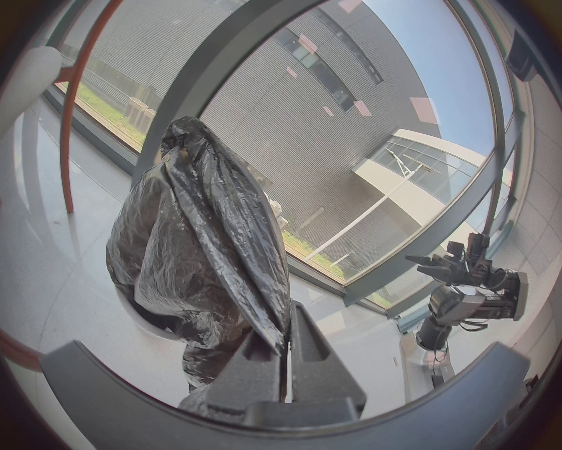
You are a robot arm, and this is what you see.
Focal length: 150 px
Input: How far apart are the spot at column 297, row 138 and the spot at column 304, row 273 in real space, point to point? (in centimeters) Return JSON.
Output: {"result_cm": 72.1}
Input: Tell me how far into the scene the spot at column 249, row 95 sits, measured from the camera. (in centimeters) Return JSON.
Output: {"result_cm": 43.8}
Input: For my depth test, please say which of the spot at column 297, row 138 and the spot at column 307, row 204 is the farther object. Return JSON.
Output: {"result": "spot at column 307, row 204"}
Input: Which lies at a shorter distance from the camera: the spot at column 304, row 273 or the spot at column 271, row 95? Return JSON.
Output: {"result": "spot at column 271, row 95"}
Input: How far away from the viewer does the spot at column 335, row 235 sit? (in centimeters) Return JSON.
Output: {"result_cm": 88.1}
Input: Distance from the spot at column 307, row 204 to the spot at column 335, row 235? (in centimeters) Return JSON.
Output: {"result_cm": 29.9}
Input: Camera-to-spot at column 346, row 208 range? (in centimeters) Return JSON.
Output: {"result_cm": 77.7}
